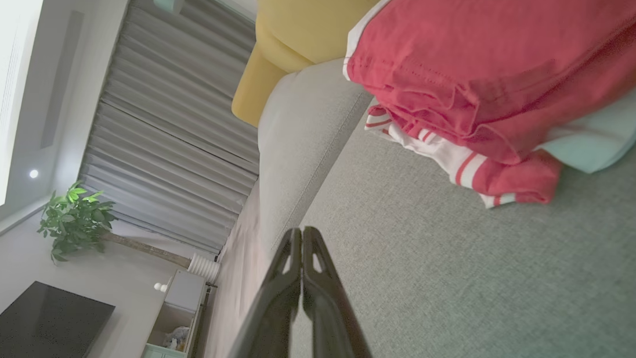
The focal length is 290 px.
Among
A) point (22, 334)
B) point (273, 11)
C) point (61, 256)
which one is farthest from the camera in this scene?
point (61, 256)

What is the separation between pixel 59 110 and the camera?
10.109 ft

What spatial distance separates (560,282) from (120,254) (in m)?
3.922

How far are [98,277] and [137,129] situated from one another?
1783 mm

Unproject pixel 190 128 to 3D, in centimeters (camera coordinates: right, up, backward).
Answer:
(-159.0, 62.8, -354.3)

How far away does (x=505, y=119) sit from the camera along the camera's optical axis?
0.437 ft

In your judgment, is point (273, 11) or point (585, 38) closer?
point (585, 38)

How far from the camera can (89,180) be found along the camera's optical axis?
3.474 meters

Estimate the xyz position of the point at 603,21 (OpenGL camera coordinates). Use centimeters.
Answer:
(11.2, 6.2, -12.0)

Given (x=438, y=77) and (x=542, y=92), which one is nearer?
(x=542, y=92)

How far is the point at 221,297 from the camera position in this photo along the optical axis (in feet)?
8.424

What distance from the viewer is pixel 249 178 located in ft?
12.574

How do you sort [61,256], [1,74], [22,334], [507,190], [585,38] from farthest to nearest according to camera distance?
[61,256], [1,74], [22,334], [507,190], [585,38]

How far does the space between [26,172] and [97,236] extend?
1.043 metres

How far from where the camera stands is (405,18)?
0.199 metres

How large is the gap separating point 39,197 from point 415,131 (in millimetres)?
4687

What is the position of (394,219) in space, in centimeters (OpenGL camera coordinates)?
(5.9, -3.2, -22.5)

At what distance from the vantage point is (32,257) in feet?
8.149

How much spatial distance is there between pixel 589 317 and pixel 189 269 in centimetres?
357.2

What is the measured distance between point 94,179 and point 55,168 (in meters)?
0.443

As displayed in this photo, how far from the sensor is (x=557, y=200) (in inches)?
5.40

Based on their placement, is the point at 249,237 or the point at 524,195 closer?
the point at 524,195

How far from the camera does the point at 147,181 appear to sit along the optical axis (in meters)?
3.610
